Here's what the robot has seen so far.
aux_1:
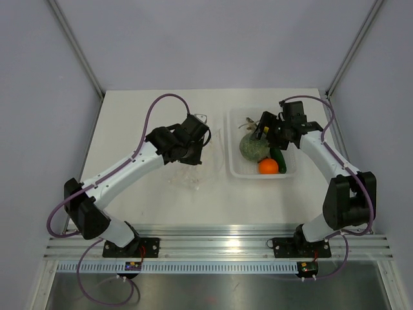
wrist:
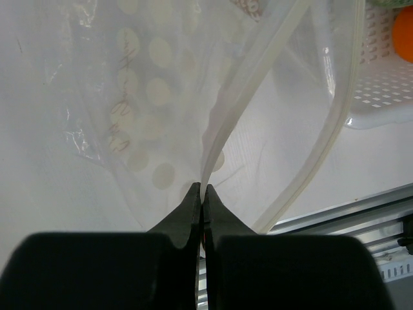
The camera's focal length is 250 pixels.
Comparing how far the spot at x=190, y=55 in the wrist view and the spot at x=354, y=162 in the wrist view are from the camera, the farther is the spot at x=354, y=162 in the wrist view.
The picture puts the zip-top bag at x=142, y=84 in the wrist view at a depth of 11.9 inches.
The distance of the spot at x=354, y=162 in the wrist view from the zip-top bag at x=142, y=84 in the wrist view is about 12.1 inches.
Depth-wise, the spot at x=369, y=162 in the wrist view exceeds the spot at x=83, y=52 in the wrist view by 2.8 inches.
